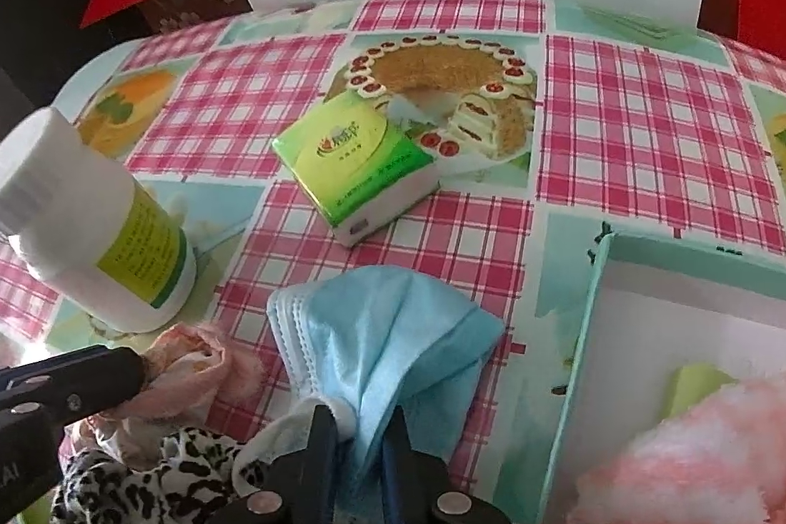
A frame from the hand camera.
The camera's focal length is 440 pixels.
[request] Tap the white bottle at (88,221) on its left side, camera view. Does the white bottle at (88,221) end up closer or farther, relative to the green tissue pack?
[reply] closer
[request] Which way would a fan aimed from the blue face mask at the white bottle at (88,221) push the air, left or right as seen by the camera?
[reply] left
